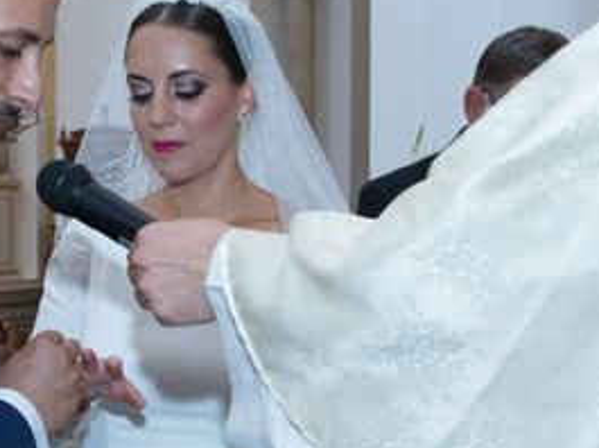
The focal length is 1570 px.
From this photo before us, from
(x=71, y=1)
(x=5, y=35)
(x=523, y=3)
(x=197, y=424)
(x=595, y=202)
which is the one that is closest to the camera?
(x=595, y=202)

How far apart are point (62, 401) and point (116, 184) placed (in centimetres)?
122

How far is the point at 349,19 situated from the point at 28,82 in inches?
314

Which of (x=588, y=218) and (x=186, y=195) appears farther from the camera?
(x=186, y=195)

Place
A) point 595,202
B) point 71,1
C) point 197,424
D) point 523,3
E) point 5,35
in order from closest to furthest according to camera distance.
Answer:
point 595,202, point 5,35, point 197,424, point 523,3, point 71,1

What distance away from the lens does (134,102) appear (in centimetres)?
299

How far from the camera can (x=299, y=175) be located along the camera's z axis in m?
3.09

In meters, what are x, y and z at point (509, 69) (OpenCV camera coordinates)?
(0.45, -0.33, 3.39)

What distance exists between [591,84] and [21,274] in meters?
9.62

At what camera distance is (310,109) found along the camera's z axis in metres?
9.76

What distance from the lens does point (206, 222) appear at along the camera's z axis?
5.64ft

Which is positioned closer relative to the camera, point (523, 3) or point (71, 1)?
point (523, 3)

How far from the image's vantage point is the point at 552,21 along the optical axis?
382 cm

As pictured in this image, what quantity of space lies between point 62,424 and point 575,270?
84 cm

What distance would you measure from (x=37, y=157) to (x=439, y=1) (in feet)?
23.7

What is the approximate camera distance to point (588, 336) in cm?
143

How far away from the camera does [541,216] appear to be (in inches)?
56.6

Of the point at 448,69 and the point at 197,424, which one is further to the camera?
the point at 448,69

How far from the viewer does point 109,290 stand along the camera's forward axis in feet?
9.31

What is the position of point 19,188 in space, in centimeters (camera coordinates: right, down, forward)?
(-194, -24, 1080)

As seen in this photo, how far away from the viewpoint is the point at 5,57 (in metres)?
1.96

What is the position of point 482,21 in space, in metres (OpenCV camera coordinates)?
(0.44, -0.48, 3.83)

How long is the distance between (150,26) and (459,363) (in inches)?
65.5
